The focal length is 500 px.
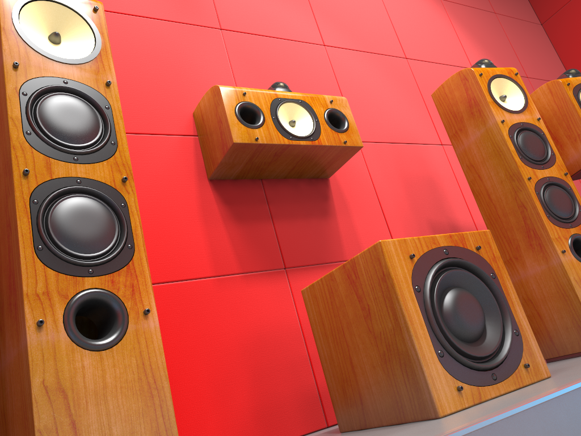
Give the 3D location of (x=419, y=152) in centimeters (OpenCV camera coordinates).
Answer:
(57, -29, 223)

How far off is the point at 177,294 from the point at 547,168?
4.10 feet

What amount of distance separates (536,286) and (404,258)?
78cm

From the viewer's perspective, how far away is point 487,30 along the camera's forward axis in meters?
3.04

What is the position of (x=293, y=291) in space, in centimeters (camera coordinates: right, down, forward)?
(1, 24, 163)

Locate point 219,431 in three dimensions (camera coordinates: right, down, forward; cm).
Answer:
(-19, 57, 134)

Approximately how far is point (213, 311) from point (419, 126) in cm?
136

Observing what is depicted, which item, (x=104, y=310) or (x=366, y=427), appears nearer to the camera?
(x=104, y=310)

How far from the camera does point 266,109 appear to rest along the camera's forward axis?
159 centimetres

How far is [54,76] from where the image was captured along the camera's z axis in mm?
929

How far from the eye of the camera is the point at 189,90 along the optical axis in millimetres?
1776

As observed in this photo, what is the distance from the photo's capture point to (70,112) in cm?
91

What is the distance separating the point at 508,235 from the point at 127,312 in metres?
1.32

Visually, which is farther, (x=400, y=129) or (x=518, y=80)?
(x=400, y=129)

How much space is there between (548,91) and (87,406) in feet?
6.85

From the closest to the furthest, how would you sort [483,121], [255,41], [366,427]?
1. [366,427]
2. [483,121]
3. [255,41]

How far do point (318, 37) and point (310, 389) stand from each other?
151 cm

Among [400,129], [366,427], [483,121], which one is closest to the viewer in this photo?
[366,427]

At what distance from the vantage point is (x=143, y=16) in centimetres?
182

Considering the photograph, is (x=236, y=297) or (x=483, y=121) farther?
(x=483, y=121)

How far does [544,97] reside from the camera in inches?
83.5

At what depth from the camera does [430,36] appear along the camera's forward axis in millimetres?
2699

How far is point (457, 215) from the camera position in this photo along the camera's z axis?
2.18m
